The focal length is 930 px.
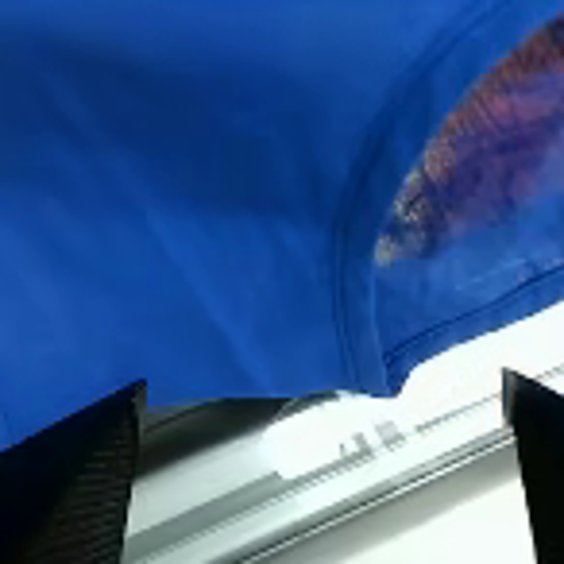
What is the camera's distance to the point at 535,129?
24.5 centimetres

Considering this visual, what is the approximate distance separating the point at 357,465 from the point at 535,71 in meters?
0.12

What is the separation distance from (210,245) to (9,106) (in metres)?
0.06

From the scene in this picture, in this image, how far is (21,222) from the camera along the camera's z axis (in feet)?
0.73

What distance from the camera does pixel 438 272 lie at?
0.825ft

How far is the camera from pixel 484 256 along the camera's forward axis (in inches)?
9.98

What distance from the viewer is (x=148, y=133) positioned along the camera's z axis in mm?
223

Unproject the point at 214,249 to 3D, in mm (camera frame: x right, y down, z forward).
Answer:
(-17, -8, 235)

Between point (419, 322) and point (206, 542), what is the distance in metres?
0.08

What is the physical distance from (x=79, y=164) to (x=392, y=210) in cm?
8.0

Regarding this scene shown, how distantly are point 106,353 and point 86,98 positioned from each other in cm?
6.4

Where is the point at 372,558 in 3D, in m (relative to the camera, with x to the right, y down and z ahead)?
(0.026, 0.078, 0.262)

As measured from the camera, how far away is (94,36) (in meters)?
0.21

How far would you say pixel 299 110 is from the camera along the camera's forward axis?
0.749 feet

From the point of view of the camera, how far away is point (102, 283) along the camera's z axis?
231mm

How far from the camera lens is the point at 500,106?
0.792 feet

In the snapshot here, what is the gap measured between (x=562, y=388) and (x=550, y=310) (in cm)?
2.5

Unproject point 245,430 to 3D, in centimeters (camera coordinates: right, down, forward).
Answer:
(-1.0, 4.0, 25.1)
